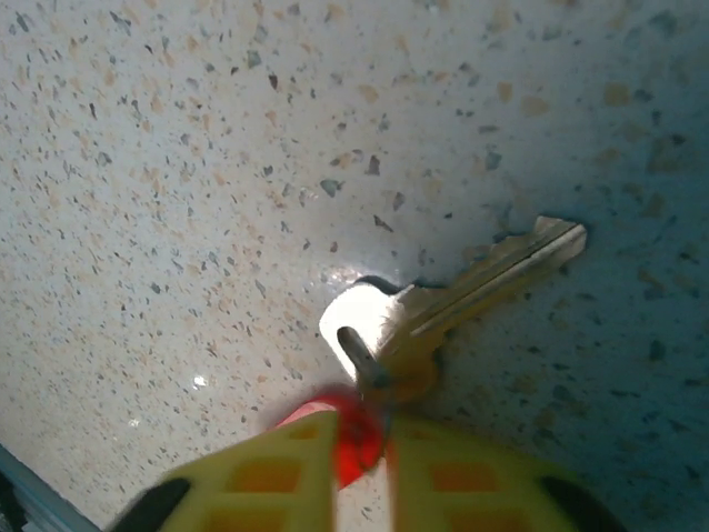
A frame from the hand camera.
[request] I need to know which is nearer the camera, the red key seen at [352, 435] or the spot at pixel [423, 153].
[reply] the spot at pixel [423, 153]
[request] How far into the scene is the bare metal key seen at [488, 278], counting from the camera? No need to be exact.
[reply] about 7 cm
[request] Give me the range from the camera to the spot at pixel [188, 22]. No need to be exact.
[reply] about 8 cm
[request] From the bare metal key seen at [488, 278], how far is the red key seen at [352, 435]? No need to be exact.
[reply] about 5 cm
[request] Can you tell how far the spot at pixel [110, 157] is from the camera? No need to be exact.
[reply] about 11 cm
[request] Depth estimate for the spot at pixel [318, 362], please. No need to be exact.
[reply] about 10 cm
